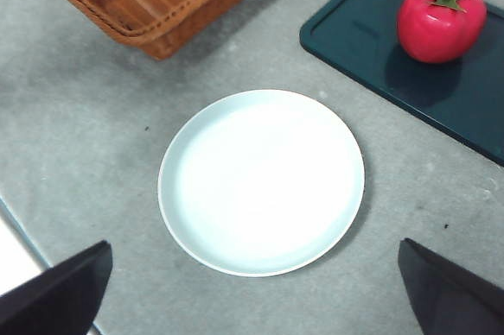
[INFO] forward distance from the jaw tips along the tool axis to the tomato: 26 centimeters.
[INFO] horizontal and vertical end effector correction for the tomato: Right: 17 centimeters; up: 7 centimeters.
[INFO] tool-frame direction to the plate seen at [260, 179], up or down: Down.
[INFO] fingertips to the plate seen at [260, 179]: 24 centimeters.
